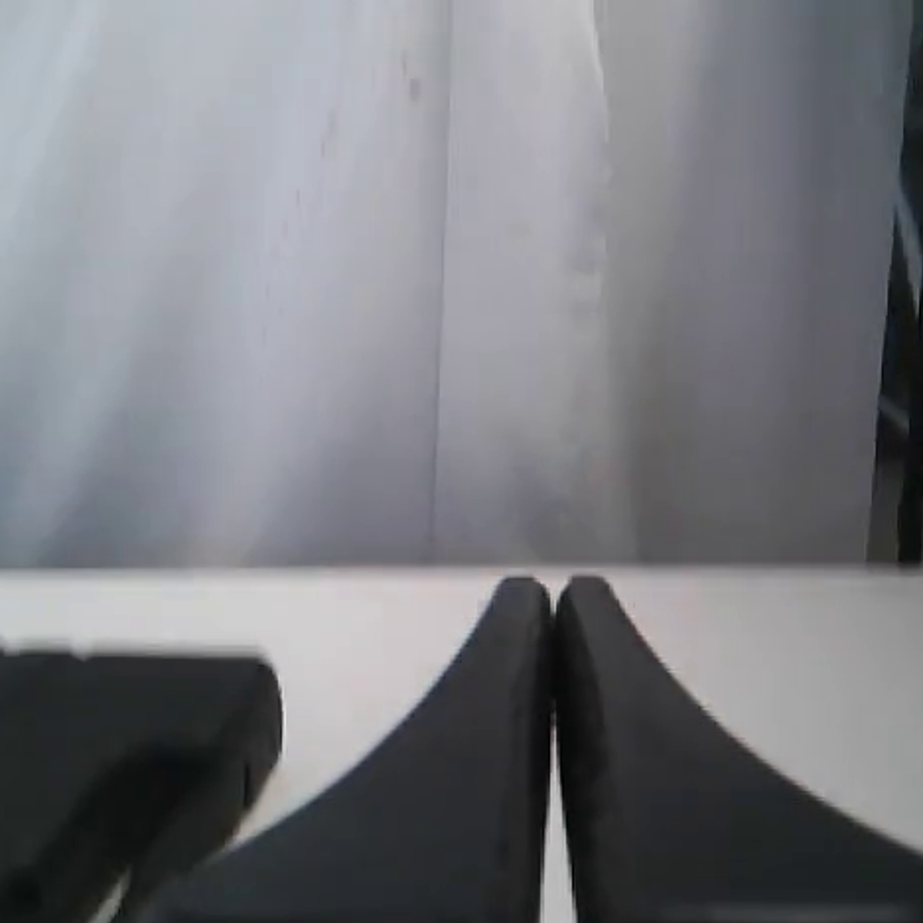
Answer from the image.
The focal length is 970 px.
- The textured case near (73, 774) - right of the hand or not?
- nope
- I need the approach-axis distance from the fingertips to the textured case near (73, 774). Roughly is fine.
- 24 centimetres
